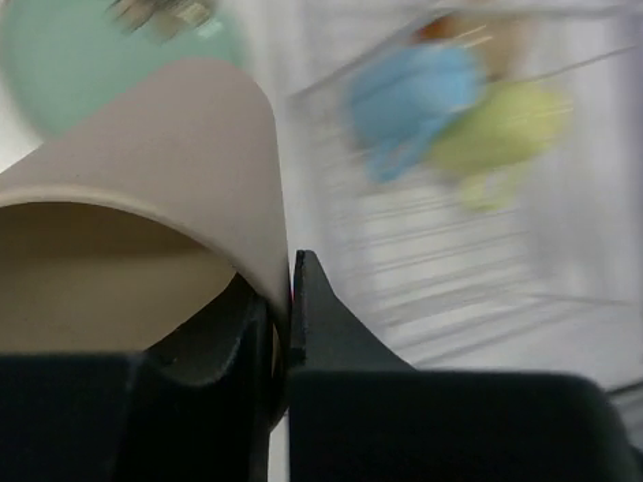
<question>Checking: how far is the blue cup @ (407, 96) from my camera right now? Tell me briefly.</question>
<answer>It's about 41.8 cm away.</answer>
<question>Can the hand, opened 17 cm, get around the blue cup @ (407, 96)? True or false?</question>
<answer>True.</answer>
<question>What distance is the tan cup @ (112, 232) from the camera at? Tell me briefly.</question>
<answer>Roughly 17.0 cm from the viewpoint.</answer>
